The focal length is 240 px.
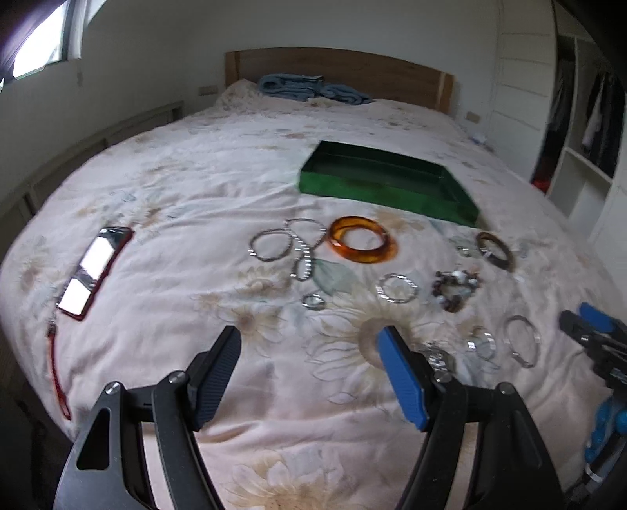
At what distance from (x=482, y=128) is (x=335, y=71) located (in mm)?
1473

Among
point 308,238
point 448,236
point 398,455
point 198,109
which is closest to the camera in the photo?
point 398,455

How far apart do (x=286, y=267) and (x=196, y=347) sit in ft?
0.397

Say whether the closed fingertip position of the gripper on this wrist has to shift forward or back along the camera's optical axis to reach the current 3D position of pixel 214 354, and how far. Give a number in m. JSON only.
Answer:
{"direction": "back", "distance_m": 0.045}

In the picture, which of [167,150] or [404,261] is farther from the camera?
[167,150]

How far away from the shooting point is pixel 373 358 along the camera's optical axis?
177mm

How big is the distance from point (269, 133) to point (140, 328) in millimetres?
675

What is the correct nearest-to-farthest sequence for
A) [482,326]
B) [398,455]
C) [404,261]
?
[398,455] → [482,326] → [404,261]

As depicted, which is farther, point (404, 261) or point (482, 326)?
point (404, 261)

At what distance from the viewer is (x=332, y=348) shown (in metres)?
0.184

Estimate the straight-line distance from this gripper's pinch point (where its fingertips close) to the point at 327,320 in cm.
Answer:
7.4

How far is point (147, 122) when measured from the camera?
48.46 inches

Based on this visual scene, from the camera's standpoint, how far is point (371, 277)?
243 millimetres

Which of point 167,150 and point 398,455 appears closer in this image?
point 398,455

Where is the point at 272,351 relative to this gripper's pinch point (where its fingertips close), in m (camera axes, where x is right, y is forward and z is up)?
(-0.029, 0.050, -0.034)

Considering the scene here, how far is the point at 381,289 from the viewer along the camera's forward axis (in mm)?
232

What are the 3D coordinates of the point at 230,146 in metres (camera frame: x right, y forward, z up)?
(-0.211, 0.558, 0.311)

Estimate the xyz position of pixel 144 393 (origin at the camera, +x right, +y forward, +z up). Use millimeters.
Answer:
(-59, 61, -46)

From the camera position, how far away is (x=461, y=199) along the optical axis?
1.247 feet

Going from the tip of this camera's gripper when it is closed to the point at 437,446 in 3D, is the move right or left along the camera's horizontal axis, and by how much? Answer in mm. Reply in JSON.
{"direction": "right", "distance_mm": 33}

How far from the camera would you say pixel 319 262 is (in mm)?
257

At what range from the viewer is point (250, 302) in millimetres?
212

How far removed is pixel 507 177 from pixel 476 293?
80.6 cm

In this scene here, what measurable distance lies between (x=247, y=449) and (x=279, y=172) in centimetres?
41.6

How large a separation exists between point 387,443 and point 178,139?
37.06 inches

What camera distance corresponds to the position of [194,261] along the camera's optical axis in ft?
0.807

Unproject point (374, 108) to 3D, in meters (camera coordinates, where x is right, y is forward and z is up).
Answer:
(0.412, 1.263, 0.993)
